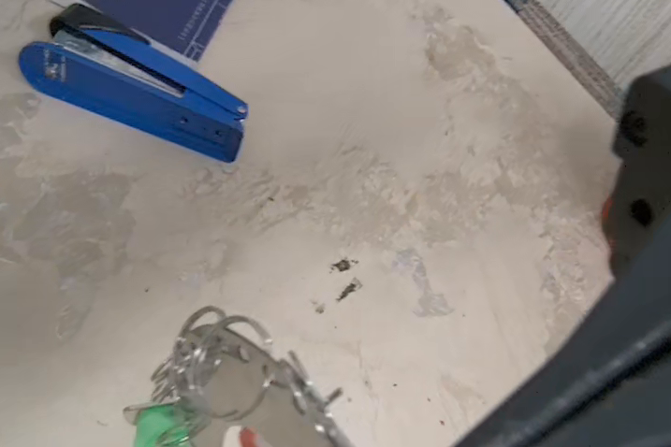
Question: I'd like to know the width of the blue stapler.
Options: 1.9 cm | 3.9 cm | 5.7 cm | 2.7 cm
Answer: 5.7 cm

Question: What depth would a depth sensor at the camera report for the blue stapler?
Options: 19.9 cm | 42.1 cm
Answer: 42.1 cm

